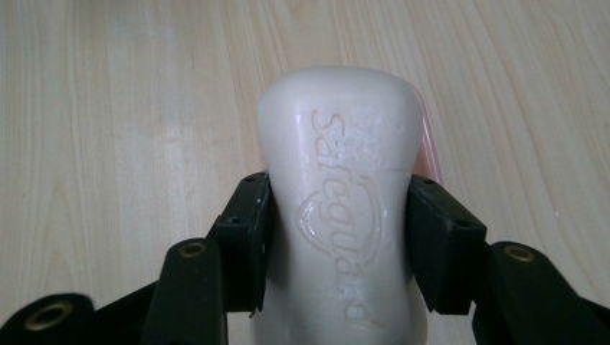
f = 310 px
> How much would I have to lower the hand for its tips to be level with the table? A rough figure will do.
8 cm
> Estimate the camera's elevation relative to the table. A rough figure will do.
19 cm
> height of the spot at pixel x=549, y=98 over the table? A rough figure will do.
0 cm
